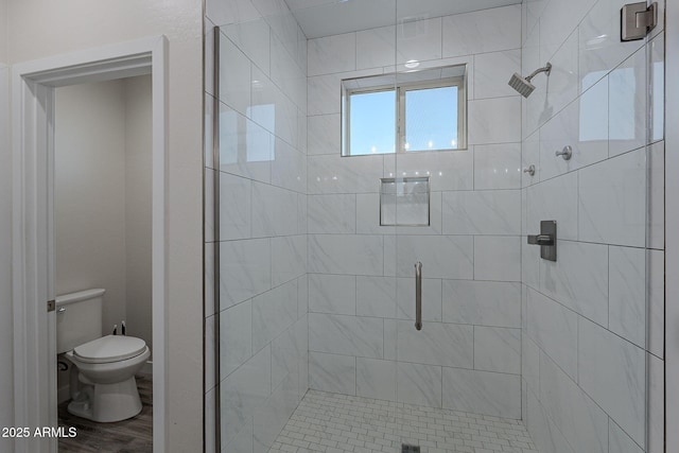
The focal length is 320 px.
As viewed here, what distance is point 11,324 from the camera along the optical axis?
57.5 inches

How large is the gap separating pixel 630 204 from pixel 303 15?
142cm

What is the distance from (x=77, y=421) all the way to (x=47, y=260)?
3.90 ft

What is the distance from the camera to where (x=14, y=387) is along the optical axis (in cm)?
145

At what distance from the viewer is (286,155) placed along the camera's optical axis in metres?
1.44

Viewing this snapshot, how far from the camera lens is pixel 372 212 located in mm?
1371

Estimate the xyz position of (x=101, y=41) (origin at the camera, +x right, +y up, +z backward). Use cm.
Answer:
(-101, 78, -134)

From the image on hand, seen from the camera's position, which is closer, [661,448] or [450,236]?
[661,448]

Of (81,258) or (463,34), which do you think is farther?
(81,258)

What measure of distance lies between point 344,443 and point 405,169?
1.16 metres

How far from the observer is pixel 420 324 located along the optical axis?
1.33 m

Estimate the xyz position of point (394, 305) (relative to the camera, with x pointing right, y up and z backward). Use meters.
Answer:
(0.23, -0.33, -1.35)

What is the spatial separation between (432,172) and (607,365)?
0.85 m

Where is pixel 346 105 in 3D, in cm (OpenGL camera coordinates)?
(3, 54, -141)

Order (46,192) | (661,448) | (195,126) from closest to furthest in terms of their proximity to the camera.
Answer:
(661,448)
(195,126)
(46,192)

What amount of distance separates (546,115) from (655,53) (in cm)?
43

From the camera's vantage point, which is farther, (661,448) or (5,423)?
(5,423)

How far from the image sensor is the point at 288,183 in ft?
4.71

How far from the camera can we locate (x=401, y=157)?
132cm

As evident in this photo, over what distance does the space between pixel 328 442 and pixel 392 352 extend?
18.0 inches

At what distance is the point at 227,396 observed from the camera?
1324mm

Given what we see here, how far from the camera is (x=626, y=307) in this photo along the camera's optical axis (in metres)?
0.89

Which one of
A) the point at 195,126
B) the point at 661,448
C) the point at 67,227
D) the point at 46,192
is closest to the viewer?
the point at 661,448
